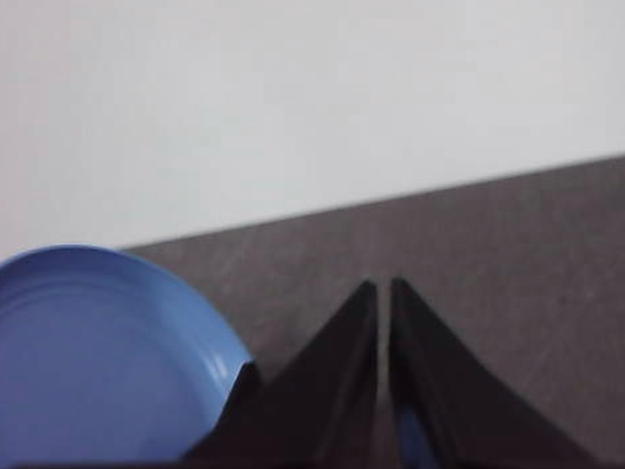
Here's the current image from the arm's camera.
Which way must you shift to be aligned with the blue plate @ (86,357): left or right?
left
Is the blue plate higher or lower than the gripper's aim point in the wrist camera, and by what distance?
down 0.154 metres
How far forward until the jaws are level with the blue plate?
0.169 metres
